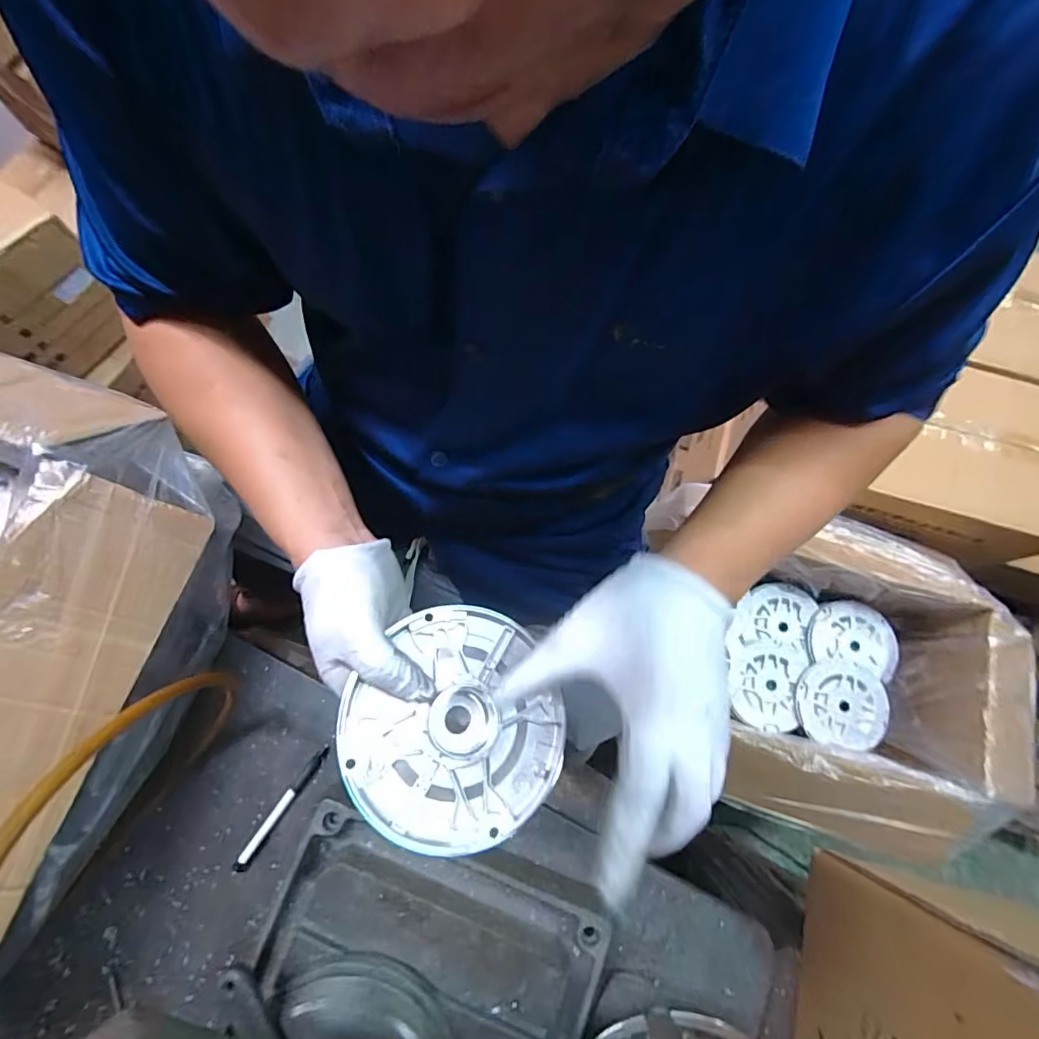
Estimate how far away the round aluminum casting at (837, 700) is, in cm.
77.3
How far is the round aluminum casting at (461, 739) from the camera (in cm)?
32.2
